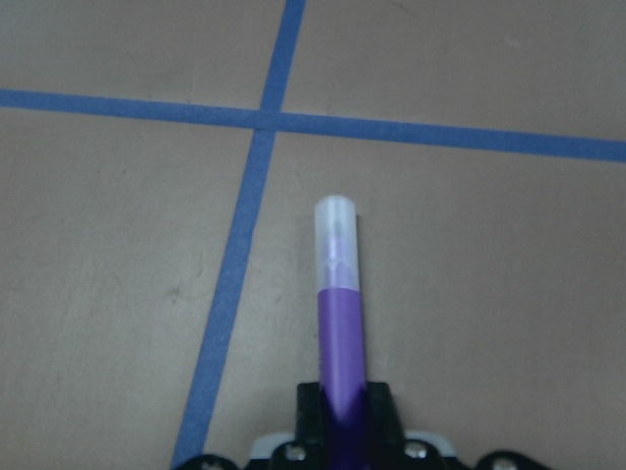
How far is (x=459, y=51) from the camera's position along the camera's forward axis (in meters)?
0.211

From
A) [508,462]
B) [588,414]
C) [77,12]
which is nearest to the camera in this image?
[508,462]

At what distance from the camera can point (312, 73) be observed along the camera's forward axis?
0.215 m

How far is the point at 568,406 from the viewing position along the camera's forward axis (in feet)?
0.501

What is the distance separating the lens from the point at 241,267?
0.600ft

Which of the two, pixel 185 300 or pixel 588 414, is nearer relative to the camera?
pixel 588 414

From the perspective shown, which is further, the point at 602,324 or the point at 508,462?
the point at 602,324

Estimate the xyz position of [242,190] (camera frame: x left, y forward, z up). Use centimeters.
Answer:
(2.9, 19.6, 1.8)

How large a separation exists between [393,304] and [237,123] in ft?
0.343

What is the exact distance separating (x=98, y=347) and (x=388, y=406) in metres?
0.110

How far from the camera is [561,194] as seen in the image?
0.181 meters

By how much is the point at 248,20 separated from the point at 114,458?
0.199m

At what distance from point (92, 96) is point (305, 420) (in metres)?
0.181

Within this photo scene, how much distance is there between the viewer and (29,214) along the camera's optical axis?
0.202m

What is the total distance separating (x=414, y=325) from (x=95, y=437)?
119 mm

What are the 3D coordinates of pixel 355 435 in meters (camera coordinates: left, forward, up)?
(-0.013, 0.147, -0.063)

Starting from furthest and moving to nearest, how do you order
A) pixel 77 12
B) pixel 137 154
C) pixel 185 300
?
pixel 77 12 → pixel 137 154 → pixel 185 300

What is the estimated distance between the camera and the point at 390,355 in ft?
0.540

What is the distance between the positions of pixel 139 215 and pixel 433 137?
127mm

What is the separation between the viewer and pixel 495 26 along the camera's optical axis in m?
0.214

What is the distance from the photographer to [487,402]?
15.6 cm

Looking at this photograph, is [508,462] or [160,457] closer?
[508,462]

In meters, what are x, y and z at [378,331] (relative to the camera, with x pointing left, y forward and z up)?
(-0.023, 0.168, -0.034)
